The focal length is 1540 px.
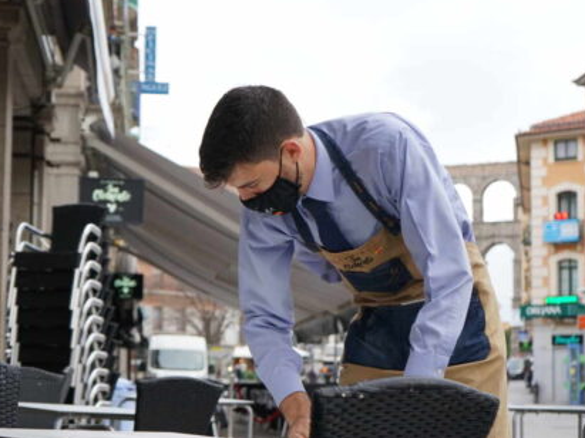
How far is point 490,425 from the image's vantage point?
2931 millimetres

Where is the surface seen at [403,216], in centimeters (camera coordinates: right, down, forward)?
(24, 0, 340)

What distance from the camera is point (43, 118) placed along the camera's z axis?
17.8 m

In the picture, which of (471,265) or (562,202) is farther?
(562,202)

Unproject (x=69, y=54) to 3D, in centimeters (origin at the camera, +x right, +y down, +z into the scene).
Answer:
(-226, -166, 1559)

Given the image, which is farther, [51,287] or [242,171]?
[51,287]

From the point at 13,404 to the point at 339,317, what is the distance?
53.7 ft

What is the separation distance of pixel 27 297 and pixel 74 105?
9.98m

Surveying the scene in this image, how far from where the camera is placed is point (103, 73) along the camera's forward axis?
14.0 m

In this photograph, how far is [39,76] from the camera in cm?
1654

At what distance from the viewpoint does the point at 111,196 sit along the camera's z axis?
21.5m

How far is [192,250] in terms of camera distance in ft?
78.2

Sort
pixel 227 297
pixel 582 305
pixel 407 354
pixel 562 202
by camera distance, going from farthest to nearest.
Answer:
pixel 562 202 → pixel 582 305 → pixel 227 297 → pixel 407 354

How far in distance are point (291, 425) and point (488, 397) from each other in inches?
28.2

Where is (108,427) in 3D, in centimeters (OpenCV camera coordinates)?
(-99, 113, 836)

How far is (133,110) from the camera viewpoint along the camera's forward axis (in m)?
36.9

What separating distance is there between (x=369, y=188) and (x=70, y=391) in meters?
9.17

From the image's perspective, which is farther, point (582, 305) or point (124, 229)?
point (582, 305)

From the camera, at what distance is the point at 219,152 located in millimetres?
3186

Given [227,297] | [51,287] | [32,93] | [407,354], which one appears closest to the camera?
[407,354]

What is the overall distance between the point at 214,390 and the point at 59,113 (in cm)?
1607

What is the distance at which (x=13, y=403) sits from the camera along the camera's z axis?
466 cm

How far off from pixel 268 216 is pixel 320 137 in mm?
262
